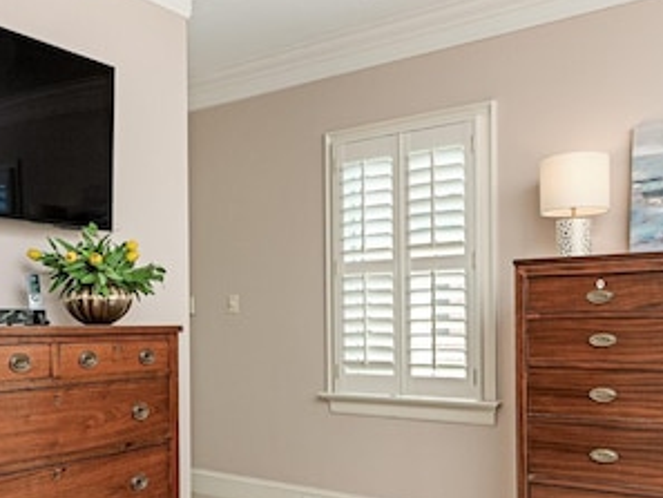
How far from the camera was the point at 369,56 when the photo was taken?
4354mm

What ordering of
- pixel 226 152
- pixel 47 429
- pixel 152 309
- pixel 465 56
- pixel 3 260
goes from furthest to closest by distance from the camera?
pixel 226 152 → pixel 465 56 → pixel 152 309 → pixel 3 260 → pixel 47 429

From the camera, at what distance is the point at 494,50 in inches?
155

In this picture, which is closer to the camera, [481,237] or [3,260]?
[3,260]

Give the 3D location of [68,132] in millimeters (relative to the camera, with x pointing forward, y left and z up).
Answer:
(2919, 1037, 446)

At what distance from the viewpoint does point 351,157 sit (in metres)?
4.36

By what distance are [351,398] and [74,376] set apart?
2171 millimetres

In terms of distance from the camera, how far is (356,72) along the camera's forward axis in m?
4.42

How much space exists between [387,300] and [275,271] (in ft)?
2.78

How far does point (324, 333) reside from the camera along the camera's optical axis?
4367mm

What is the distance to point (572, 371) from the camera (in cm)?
289

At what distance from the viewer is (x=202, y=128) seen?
200 inches

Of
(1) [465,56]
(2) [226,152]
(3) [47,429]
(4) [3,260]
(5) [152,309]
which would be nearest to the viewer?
(3) [47,429]

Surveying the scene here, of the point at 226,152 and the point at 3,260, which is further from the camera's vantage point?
the point at 226,152

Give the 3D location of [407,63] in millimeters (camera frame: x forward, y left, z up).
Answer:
(4240, -424, 1021)

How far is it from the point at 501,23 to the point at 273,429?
8.82 feet

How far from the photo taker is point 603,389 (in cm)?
282

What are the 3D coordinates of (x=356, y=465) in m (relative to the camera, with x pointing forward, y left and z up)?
(4.16, -0.14, -1.28)

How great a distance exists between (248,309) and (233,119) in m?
1.26

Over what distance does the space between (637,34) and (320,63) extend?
1803 mm

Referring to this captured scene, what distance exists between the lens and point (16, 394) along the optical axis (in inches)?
82.7

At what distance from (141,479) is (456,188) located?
2.27 metres
